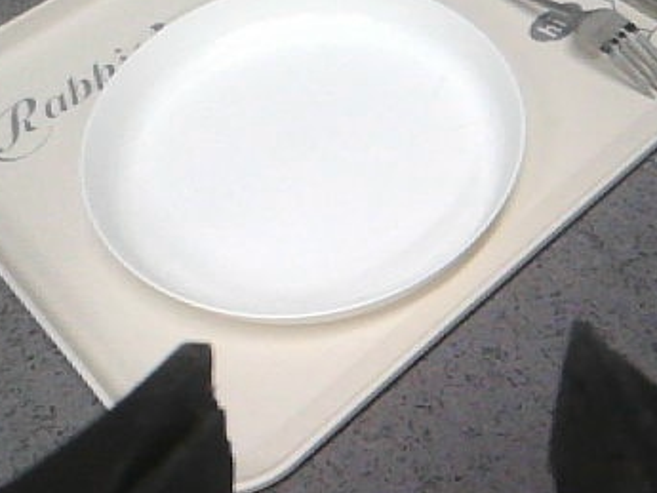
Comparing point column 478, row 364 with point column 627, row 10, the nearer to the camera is point column 478, row 364.
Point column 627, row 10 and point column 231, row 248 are 21.7 cm apart.
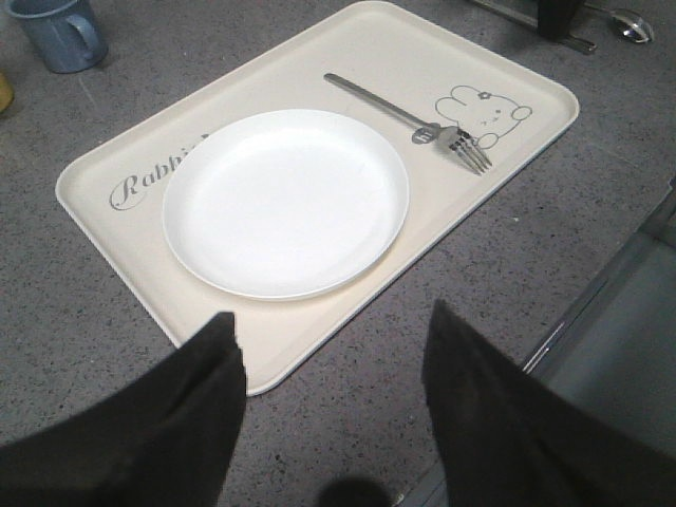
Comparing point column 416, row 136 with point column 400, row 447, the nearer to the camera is point column 400, row 447.
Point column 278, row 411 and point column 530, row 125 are 30.4 cm apart.
